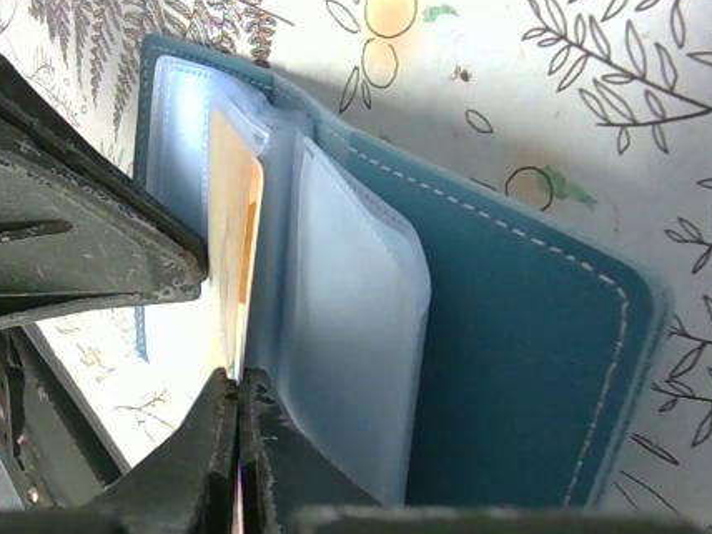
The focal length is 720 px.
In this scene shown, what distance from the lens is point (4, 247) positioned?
16.9 centimetres

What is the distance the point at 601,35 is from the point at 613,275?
0.110 feet

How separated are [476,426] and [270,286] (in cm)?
5.1

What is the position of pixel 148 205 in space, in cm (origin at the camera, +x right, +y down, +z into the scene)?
(-5.1, -1.5, 17.3)

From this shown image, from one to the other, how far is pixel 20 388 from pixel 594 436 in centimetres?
34.1

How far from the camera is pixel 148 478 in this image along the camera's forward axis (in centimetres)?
8.4

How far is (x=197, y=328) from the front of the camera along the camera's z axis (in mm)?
204

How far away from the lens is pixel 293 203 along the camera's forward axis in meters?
0.15

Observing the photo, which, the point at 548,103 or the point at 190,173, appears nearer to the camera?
the point at 548,103

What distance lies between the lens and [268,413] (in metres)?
0.11

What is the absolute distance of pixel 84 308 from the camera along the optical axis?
0.18 m

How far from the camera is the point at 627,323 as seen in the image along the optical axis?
105 millimetres

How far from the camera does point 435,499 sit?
14.2 cm

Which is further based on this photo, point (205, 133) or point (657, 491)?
point (205, 133)

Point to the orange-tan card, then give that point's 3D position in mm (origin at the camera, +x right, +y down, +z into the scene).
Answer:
(245, 243), at (-23, -5, 149)

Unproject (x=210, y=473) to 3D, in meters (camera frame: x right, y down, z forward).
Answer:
(-0.018, 0.025, 0.086)

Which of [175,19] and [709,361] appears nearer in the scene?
[709,361]
